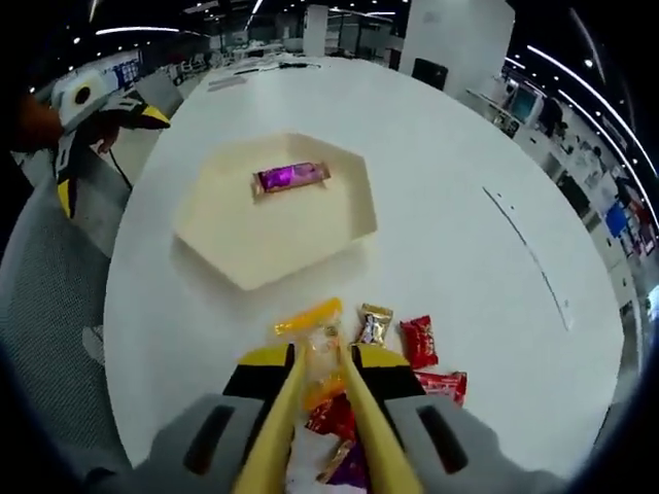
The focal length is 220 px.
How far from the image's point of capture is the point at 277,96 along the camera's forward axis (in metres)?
0.463

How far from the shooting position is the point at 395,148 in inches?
12.83

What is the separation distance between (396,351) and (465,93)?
300.4 centimetres

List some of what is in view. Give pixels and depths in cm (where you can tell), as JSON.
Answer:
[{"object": "white table", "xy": [453, 206], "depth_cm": 25.7}, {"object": "yellow snack packet", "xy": [314, 340]}, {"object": "cream hexagonal tray", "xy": [257, 232], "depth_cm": 20.7}]

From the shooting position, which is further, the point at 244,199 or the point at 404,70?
the point at 404,70

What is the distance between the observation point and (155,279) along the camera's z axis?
6.80 inches

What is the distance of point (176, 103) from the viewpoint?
956mm

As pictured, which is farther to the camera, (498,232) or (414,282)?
(498,232)

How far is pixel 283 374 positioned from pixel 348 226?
0.529ft

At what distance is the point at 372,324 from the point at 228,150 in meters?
0.260

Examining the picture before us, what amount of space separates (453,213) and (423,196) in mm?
47

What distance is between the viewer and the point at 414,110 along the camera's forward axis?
0.477 meters

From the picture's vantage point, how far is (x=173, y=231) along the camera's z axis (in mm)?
206

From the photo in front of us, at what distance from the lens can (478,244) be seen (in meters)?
0.224

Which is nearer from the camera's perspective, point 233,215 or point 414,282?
point 414,282

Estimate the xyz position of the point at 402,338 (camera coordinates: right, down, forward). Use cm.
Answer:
(6.3, 7.3, 16.1)

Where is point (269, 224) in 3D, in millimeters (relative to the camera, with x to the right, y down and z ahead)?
(-57, -25, 212)

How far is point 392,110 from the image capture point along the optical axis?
1.464ft
